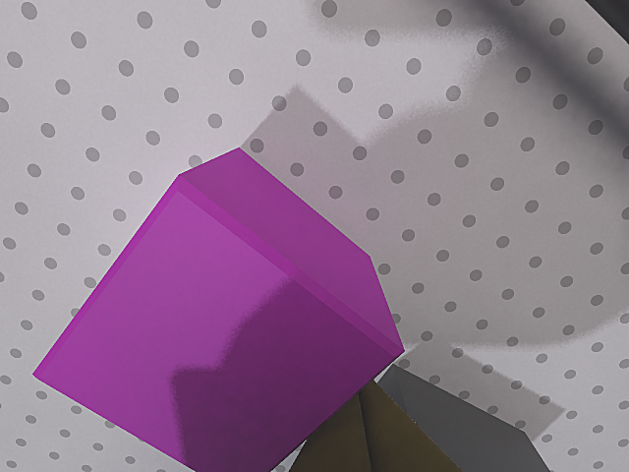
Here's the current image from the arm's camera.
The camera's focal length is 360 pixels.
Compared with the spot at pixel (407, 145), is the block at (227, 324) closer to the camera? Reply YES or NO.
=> YES.
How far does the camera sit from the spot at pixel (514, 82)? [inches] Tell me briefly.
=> I'd say 3.1 inches.
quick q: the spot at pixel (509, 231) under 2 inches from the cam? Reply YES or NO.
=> NO.
